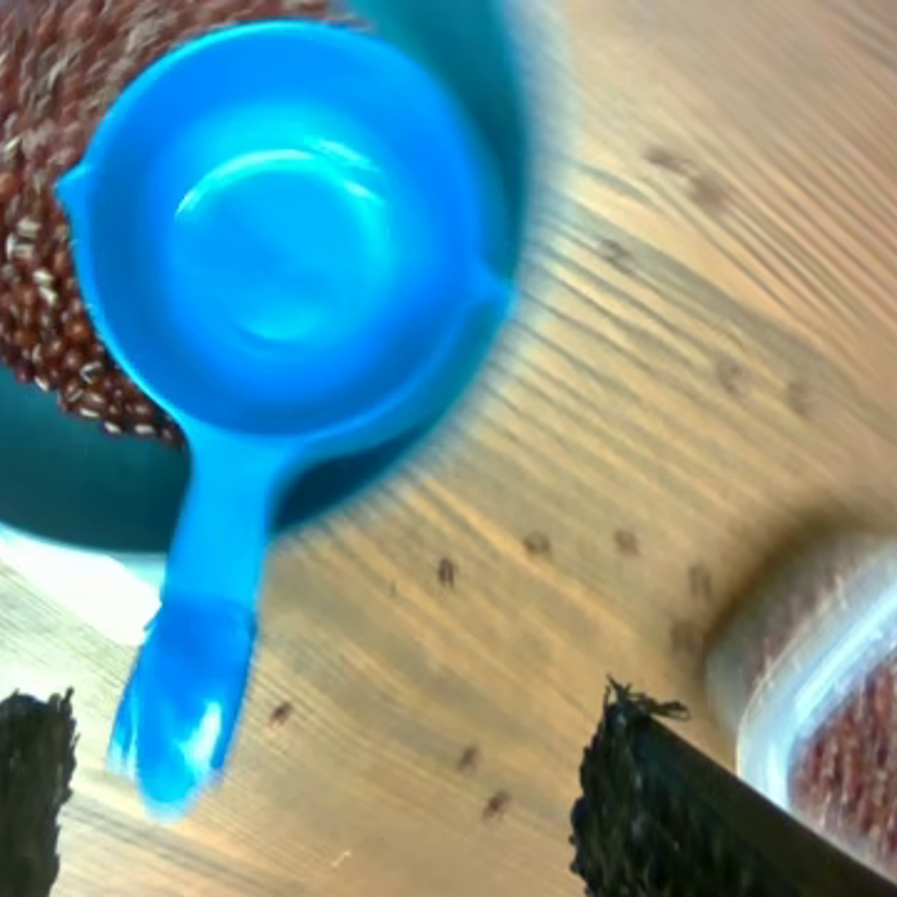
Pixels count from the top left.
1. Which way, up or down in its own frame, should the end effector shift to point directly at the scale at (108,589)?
down
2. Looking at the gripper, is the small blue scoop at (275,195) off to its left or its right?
left
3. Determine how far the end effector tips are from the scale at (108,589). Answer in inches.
7.6 in
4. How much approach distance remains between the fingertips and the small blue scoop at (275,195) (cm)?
14.6 cm
